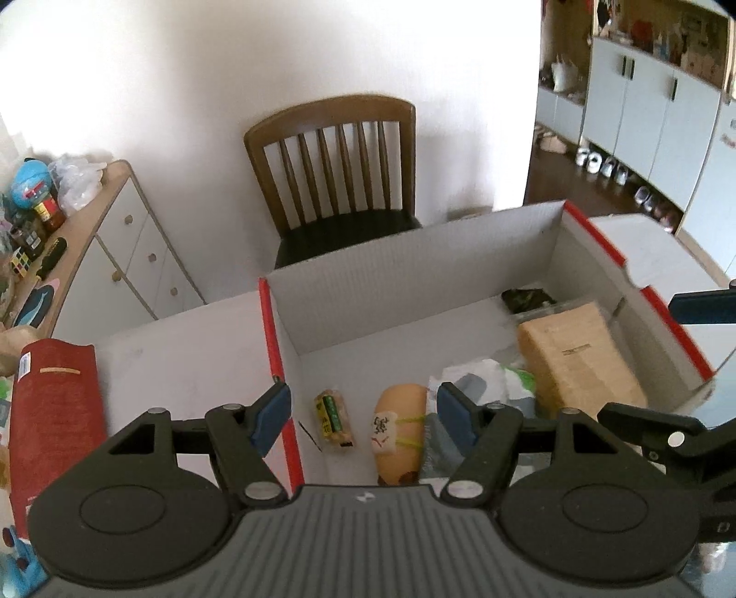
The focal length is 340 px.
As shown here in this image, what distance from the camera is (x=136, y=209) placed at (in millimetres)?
752

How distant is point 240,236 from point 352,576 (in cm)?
109.6

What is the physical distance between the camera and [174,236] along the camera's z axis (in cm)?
95.3

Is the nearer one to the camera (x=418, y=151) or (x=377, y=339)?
(x=377, y=339)

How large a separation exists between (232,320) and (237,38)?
721 mm

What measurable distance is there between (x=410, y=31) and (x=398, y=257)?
31.89 inches

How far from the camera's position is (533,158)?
205.1cm

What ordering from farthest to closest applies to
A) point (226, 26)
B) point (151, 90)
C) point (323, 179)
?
1. point (323, 179)
2. point (151, 90)
3. point (226, 26)

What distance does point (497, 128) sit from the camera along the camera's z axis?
966 mm

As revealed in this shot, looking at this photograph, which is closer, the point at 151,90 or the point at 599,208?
the point at 151,90

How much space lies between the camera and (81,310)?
18.25 inches

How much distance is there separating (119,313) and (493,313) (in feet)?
2.291

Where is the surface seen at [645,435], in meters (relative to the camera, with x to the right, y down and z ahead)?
(0.106, 0.049, 0.089)

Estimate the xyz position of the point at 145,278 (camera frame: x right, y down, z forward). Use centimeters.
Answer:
(-55.2, -7.1, 75.0)

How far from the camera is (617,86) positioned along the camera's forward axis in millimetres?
1358

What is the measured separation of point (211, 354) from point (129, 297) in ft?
1.617

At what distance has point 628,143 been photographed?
1516mm

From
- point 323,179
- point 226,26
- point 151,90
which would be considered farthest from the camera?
point 323,179

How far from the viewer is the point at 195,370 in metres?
0.325

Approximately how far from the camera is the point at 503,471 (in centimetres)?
6.6

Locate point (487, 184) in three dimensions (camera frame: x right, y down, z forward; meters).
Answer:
(0.450, -0.440, 1.134)
